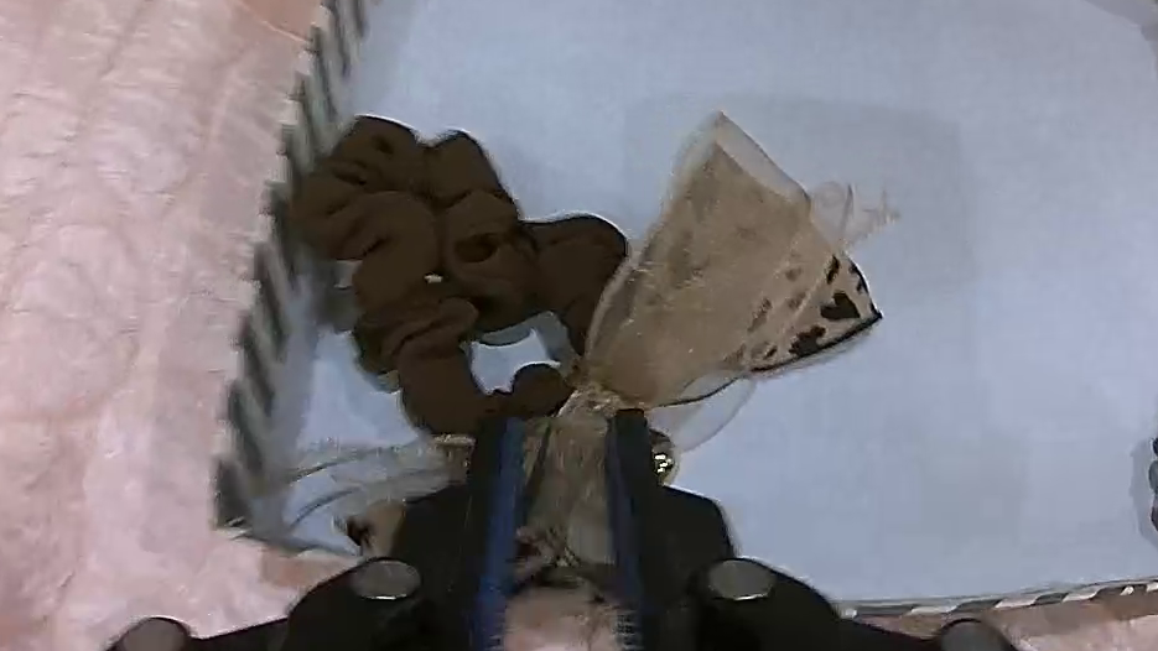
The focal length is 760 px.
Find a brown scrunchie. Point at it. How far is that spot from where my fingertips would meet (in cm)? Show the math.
Where the fingertips would meet: pixel (564, 436), depth: about 13.1 cm
Brown scrunchie: pixel (451, 264), depth: about 14.1 cm
Ahead = object depth - fingertip depth = 14.1 - 13.1 = 1.0 cm
Right of the fingertips: about -2.1 cm
Down from the fingertips: about -3.0 cm
Distance = sqrt(ahead^2 + right^2 + down^2) = sqrt(1.0^2 + (-2.1)^2 + (-3.0)^2) = 3.8 cm
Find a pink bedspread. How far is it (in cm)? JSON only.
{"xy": [52, 12], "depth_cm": 19.0}
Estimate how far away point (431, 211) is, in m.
0.146
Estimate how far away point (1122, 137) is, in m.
0.218
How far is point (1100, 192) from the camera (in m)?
0.205
